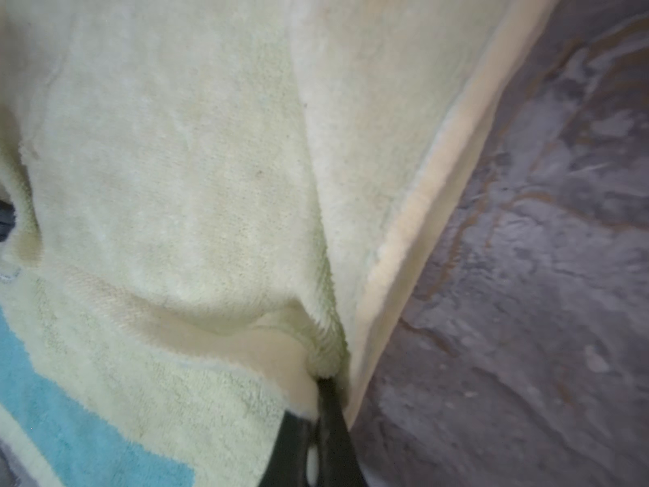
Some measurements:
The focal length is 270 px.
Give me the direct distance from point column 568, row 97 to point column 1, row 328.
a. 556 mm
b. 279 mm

b

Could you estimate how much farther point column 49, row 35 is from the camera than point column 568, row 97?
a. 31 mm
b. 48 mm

b

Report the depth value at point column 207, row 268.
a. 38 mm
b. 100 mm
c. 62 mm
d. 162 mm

b

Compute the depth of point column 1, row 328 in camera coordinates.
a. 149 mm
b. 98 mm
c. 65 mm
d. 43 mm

a

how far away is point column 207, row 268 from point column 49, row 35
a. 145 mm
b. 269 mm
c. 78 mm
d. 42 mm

a

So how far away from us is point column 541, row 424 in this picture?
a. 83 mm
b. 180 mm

a

